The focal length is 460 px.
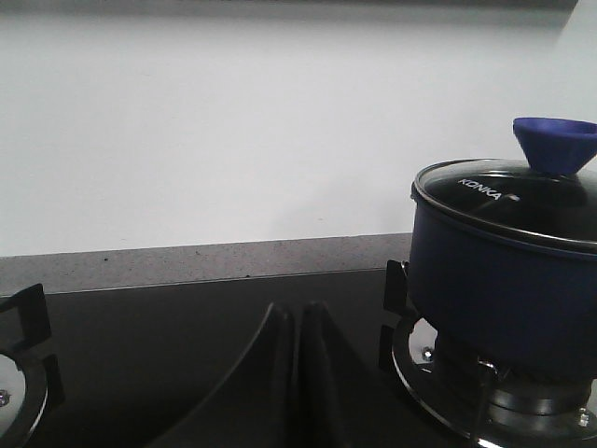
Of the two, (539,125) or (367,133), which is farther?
(367,133)

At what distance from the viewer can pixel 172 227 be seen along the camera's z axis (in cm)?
55.0

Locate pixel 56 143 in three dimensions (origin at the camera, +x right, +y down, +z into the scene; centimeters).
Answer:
(-25.6, -6.6, 49.0)

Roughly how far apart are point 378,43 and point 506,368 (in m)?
0.368

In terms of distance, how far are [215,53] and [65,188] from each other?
220 mm

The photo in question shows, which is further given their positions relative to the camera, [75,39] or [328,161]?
[328,161]

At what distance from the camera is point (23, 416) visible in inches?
11.96

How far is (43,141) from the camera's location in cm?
48.7

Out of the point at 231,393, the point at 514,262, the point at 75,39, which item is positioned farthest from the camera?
the point at 75,39

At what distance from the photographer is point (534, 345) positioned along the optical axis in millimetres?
261

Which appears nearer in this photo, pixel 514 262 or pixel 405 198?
pixel 514 262

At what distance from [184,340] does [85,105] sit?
0.265 metres

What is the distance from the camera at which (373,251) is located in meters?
0.561

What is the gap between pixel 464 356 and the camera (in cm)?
33.3

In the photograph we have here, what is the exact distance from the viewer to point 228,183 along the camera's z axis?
1.783 ft

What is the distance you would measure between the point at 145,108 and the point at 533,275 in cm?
40.5

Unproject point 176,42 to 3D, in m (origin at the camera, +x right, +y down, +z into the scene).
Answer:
(-0.126, -0.167, 0.476)

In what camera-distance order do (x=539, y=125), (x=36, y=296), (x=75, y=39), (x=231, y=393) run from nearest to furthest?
(x=231, y=393) → (x=539, y=125) → (x=36, y=296) → (x=75, y=39)

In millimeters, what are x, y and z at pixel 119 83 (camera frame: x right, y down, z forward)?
(-186, -126, 480)

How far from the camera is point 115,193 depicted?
522 mm

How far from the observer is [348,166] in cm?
56.4

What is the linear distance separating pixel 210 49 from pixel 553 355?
40.9cm

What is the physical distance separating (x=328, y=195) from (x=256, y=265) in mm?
128
